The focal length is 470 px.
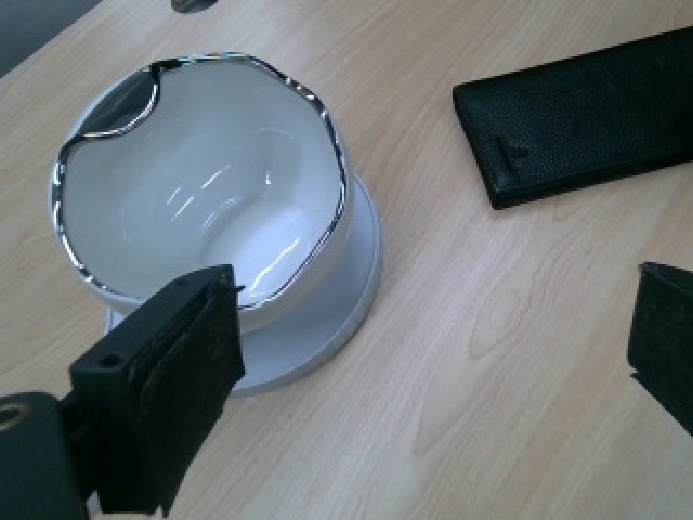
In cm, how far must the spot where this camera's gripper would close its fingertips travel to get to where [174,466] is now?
6.4

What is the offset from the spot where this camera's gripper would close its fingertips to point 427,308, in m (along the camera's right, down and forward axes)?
(0.027, 0.020, 0.148)

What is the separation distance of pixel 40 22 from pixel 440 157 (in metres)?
1.670

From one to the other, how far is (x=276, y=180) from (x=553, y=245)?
167 millimetres

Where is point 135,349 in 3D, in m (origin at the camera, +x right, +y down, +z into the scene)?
(-0.029, 0.013, 0.068)

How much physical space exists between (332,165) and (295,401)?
0.125 metres

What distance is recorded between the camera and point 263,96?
0.243 meters

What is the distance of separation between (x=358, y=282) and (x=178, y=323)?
0.619 feet

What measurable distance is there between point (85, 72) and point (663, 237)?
45.5cm

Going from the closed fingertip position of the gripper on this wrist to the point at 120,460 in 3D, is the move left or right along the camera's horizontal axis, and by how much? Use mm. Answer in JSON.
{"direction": "left", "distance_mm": 50}

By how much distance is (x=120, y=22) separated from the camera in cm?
43.8

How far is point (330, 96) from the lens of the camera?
1.141ft

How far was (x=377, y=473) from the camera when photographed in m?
0.229

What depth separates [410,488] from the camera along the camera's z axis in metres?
0.223

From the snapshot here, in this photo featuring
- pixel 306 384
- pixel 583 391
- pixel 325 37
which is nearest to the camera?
pixel 583 391

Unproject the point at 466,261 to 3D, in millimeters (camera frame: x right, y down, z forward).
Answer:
(70, 1, 269)

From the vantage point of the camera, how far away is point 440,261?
0.272 meters

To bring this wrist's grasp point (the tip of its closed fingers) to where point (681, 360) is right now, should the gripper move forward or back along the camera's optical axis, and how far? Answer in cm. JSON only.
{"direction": "back", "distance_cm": 3.6}

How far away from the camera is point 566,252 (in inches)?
10.18

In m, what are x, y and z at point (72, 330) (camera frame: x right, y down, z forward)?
(-0.168, 0.043, 0.302)

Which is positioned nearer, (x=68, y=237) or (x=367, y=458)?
(x=68, y=237)

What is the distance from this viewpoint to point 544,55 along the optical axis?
32.7 centimetres

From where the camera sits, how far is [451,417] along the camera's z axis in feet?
0.763

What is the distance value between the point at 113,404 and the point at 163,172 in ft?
0.672

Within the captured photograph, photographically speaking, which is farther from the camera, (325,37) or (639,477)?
(325,37)

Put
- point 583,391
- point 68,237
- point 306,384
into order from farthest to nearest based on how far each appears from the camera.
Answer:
point 306,384 > point 583,391 > point 68,237

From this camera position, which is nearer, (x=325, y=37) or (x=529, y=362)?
(x=529, y=362)
